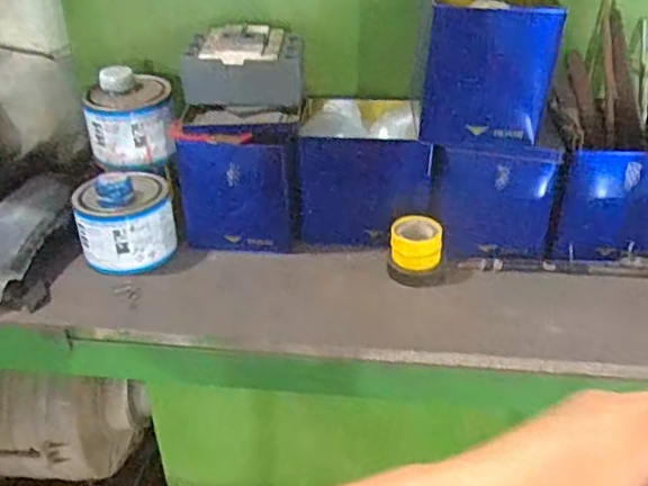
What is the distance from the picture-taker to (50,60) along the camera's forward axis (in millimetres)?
974

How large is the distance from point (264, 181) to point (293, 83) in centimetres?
11.8

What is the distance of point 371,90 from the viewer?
2.833 ft

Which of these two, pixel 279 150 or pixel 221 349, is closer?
pixel 221 349

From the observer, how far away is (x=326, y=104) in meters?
0.872

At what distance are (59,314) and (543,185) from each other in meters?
0.559

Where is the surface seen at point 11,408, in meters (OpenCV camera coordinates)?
(-0.589, 0.313, 1.224)

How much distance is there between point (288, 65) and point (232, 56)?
64 mm

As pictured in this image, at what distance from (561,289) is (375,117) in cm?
32.0

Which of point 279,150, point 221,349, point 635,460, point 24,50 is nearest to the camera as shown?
point 635,460

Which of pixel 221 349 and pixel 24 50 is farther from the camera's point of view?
pixel 24 50

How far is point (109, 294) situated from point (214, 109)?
0.801 ft

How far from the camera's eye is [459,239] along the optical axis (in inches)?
29.58

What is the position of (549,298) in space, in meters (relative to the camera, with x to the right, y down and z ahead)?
(0.236, 0.058, 0.679)

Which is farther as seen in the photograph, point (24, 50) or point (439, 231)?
point (24, 50)

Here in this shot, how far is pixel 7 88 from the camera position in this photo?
949mm

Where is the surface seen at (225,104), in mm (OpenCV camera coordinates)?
(-116, -164, 766)

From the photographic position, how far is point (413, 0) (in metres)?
0.809

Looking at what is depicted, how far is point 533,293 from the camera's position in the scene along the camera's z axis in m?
0.681

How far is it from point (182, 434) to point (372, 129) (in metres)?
0.819

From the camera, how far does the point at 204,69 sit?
74.2 cm

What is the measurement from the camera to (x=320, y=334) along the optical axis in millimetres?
682

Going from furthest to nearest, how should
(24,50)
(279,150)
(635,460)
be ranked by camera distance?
1. (24,50)
2. (279,150)
3. (635,460)
